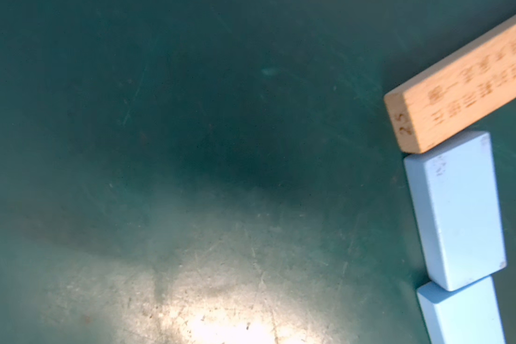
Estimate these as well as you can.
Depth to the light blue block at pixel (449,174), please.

12.7 cm

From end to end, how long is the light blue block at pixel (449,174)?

6.2 cm

